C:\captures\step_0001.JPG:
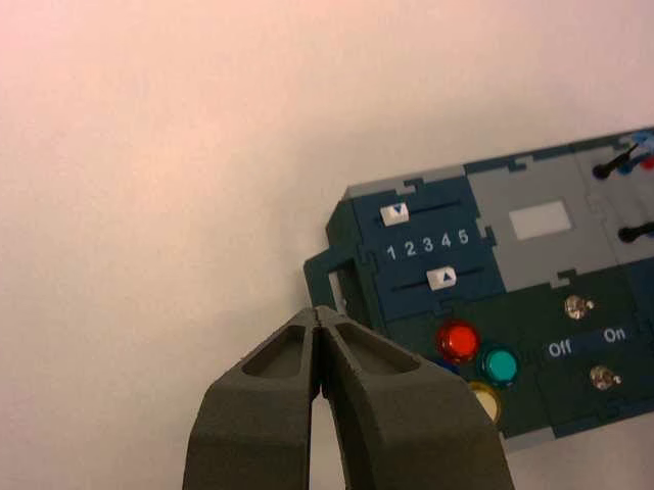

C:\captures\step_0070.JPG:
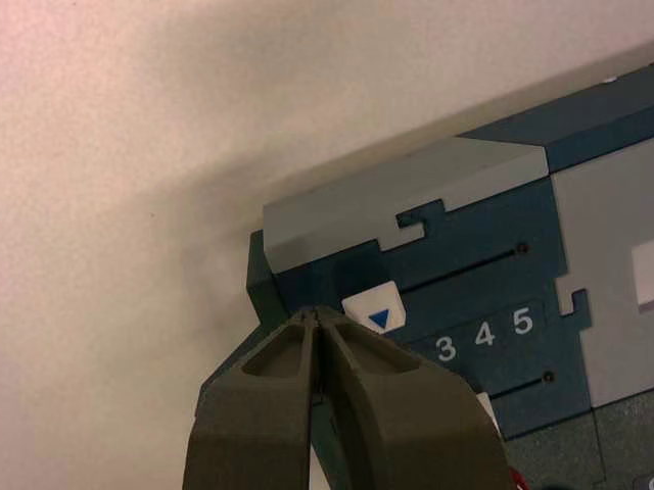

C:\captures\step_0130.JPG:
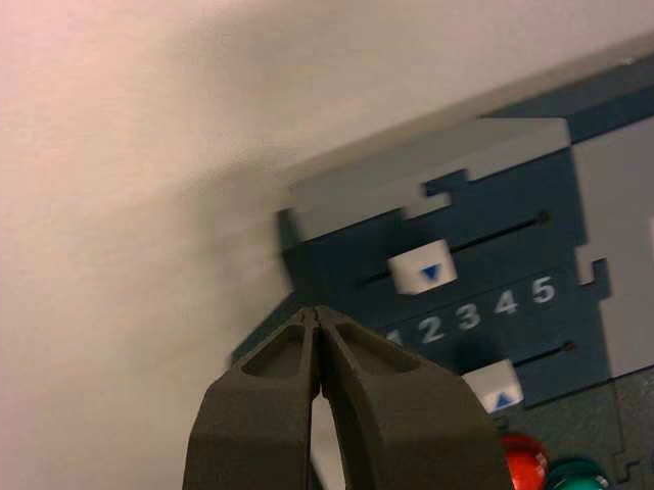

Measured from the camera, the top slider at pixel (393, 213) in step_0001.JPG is thirty-three centimetres away.
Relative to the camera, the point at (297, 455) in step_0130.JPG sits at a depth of seven centimetres.
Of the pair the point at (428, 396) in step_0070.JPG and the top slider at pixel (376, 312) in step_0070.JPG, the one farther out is the top slider at pixel (376, 312) in step_0070.JPG.
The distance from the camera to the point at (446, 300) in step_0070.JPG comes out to sixteen centimetres.
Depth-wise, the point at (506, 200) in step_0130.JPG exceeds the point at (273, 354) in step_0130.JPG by six centimetres.
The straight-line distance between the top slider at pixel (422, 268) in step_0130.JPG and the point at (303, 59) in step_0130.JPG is thirteen centimetres.
